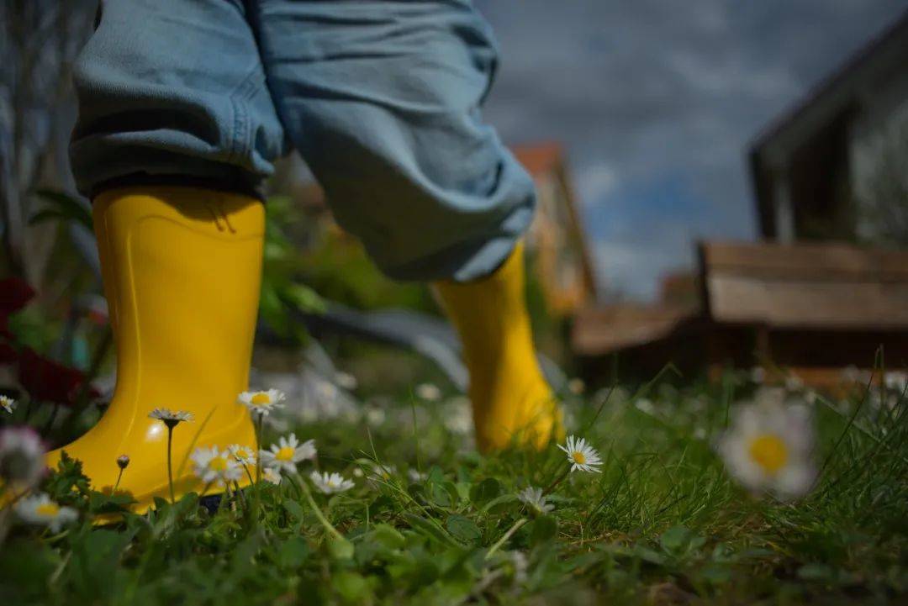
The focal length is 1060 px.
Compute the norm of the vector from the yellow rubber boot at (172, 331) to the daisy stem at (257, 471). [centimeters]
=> 14.4 cm.
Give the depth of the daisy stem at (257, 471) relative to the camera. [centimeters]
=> 53.5 cm.
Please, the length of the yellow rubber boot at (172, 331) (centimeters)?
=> 19.6 cm.
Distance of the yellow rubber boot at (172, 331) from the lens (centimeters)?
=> 64.1 cm.
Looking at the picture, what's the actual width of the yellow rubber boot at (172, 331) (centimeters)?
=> 8.5 cm.
